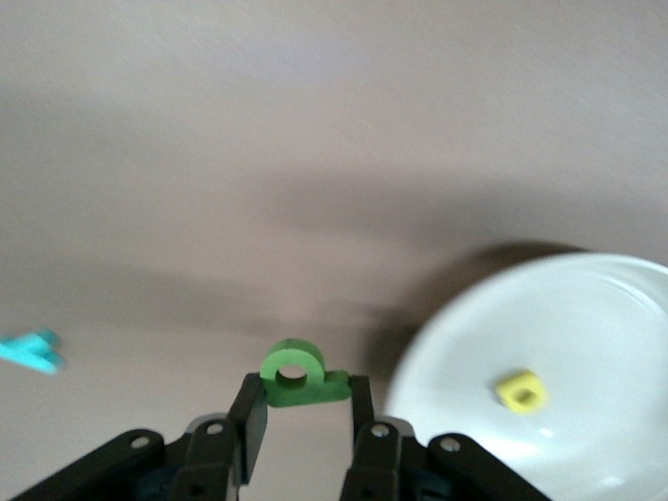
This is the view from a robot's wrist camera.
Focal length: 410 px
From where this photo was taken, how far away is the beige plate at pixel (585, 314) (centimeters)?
~23.0 centimetres
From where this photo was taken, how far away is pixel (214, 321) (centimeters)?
~23.4 centimetres
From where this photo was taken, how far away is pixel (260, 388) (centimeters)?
~14.7 centimetres
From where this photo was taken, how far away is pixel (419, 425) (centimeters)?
~24.6 centimetres
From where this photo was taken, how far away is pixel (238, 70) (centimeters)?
~19.2 centimetres
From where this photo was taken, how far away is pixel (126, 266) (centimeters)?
~22.3 centimetres
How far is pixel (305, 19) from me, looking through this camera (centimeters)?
~18.6 centimetres
